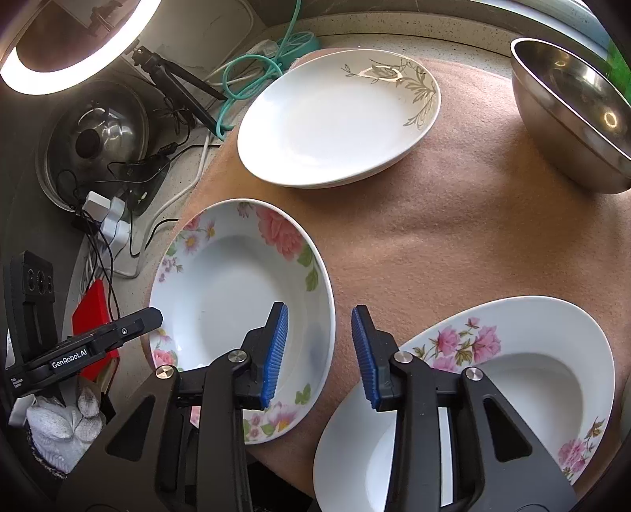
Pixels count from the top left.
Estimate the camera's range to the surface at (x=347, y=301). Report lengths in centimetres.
It's 14.4 cm away.
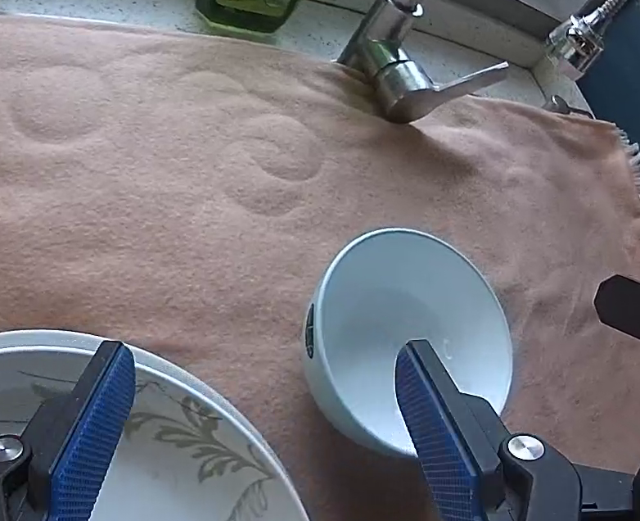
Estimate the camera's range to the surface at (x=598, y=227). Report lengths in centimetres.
It's 40.5 cm away.
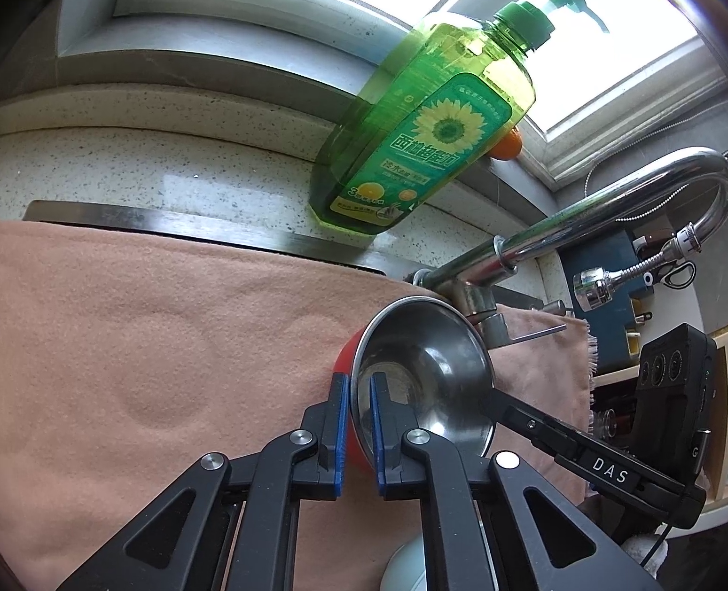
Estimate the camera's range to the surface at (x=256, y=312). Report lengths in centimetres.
It's 15.2 cm away.
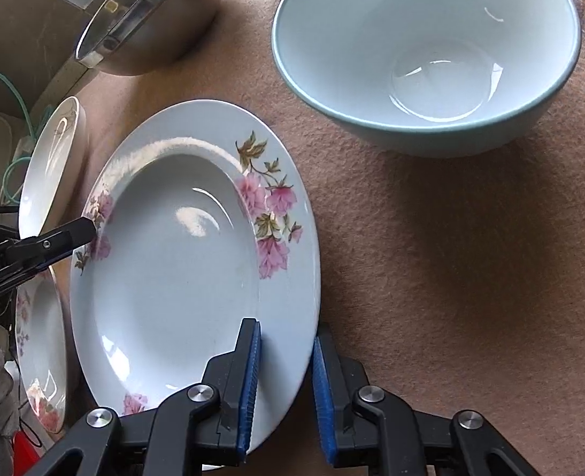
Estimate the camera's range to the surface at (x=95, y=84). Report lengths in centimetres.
It's 32.5 cm away.
